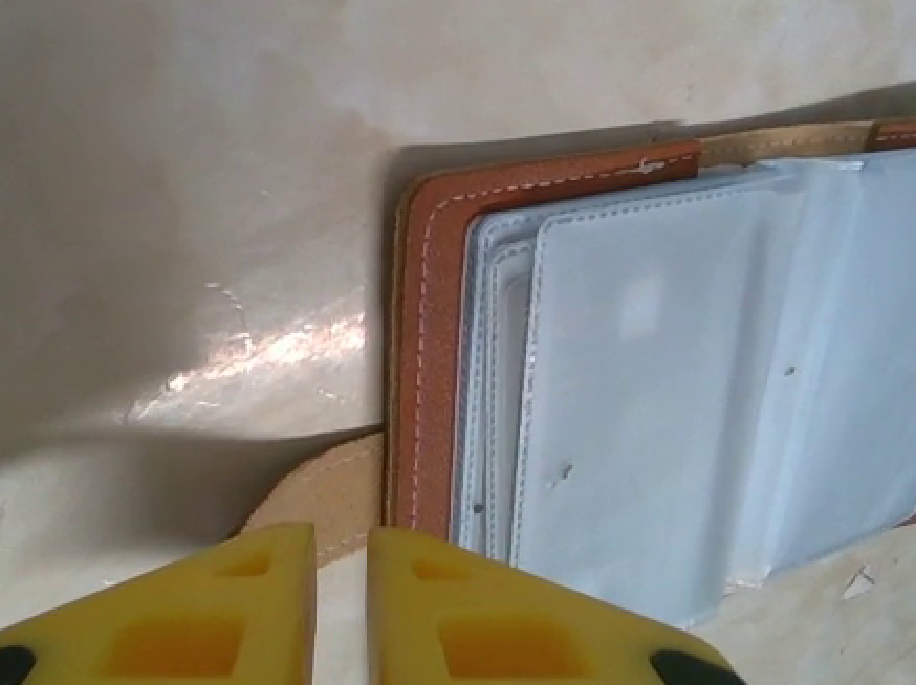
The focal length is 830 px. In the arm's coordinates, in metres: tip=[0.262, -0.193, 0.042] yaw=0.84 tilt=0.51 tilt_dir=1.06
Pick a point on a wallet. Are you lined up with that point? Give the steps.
Wallet: at (688, 367)
Going straight down, the gripper lands at: (241, 438)
Error right in the image ≈ 0.079 m
Error up in the image ≈ -0.001 m
Image right, in the arm's axes = (cos(yaw), sin(yaw)) = (cos(0.84), sin(0.84)) = (0.667, 0.745)
Image up, in the arm's axes = (-sin(yaw), cos(yaw)) = (-0.745, 0.667)
Move = error right × image right + error up × image up = 0.079 × (0.667, 0.745) + (-0.001) × (-0.745, 0.667) = (0.053, 0.058) m
Target = tip + move = (0.262, -0.193) + (0.053, 0.058) = (0.315, -0.135) m
Length of the move = √(0.053² + 0.058²) = 0.079 m
Lined up (within 0.02 m)? 0.079 ≥ 0.02, so no
